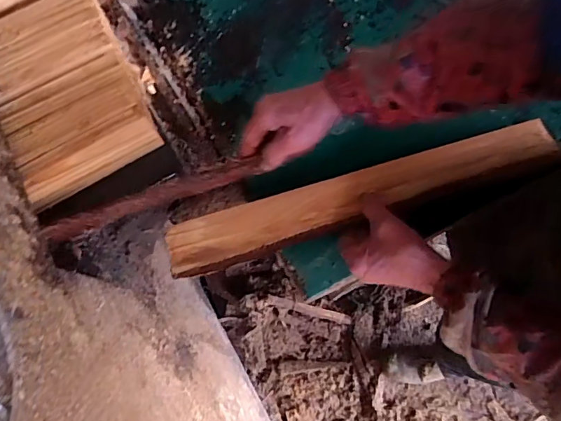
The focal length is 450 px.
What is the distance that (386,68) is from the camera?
1.445 ft

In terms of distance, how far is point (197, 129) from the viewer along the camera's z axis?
603 mm

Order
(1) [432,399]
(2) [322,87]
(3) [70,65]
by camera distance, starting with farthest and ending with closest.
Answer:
(1) [432,399] → (3) [70,65] → (2) [322,87]

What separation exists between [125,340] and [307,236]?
0.240m

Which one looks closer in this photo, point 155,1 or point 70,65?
point 70,65

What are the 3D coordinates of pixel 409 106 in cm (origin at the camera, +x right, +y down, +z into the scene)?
(13.0, -10.5, 45.9)

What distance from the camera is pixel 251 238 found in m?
0.538

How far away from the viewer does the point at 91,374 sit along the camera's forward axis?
39.9 centimetres

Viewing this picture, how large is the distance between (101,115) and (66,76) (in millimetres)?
72

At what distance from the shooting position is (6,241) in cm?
37.7

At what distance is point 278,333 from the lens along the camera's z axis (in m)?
1.253

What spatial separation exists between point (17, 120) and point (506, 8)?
512 millimetres

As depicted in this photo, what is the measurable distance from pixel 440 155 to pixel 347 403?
90.0 cm

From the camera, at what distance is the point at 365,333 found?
127.8 centimetres

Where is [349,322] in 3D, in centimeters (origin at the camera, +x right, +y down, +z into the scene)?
(19.5, 31.9, 128.9)

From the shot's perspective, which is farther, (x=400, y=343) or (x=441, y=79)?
(x=400, y=343)

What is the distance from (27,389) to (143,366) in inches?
8.86

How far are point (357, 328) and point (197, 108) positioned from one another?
885 mm

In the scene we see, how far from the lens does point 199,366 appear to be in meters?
0.784

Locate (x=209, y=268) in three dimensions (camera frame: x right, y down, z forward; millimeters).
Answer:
(-84, 68, 532)

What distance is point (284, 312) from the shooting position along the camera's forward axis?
4.145 feet

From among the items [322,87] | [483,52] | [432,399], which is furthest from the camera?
[432,399]

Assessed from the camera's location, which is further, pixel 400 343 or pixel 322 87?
pixel 400 343
